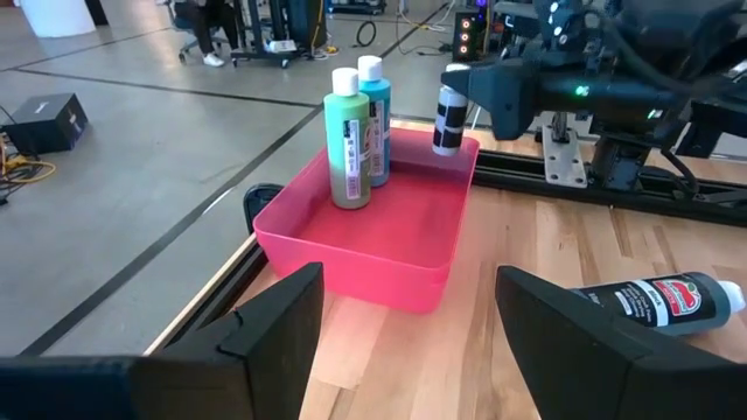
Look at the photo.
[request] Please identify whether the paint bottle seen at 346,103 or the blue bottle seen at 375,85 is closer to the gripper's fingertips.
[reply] paint bottle
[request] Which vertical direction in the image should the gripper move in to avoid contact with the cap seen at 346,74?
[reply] down
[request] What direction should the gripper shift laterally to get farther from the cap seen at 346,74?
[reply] right
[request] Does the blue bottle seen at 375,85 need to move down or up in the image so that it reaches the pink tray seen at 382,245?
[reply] down
